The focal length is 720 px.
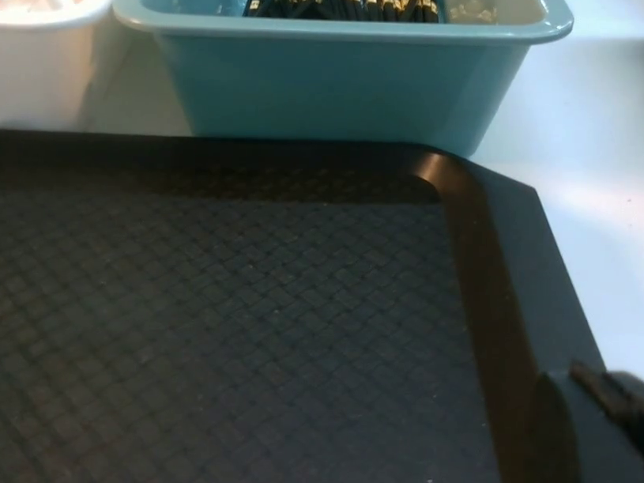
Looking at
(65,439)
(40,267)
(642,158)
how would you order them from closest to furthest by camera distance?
(65,439), (40,267), (642,158)

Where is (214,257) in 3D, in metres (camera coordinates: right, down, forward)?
(-0.050, 0.007, 0.335)

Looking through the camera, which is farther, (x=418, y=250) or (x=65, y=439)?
(x=418, y=250)

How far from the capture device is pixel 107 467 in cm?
24.7

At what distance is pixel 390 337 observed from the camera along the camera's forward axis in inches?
11.63

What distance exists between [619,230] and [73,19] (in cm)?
29.6

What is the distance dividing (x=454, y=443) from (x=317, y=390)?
5.4 cm

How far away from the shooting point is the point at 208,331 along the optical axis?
0.30m

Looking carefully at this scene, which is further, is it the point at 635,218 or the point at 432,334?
the point at 635,218

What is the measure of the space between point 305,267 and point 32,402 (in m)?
0.13

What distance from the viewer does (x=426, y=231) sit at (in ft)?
1.15

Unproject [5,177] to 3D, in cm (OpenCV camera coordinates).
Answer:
(-16.8, -3.4, 38.4)

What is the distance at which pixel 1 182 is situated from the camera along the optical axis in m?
0.38

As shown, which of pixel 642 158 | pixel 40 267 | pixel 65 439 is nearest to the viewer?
pixel 65 439

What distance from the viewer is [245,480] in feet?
0.80

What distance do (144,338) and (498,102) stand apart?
223mm

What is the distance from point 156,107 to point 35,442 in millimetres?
249

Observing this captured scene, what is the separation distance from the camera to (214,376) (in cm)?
27.9

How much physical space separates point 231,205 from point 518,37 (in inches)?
6.40

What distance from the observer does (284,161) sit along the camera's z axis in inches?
15.53

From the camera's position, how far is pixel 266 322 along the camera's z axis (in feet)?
0.99

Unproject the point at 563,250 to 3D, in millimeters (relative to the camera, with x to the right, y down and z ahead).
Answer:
(122, 5, 363)
